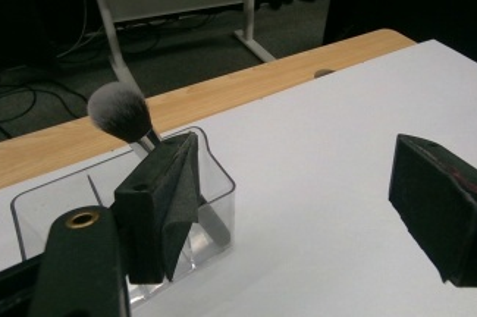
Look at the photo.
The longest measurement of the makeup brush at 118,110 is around 5 cm.
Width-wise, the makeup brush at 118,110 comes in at 3 cm.
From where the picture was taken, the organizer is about 22 cm away.
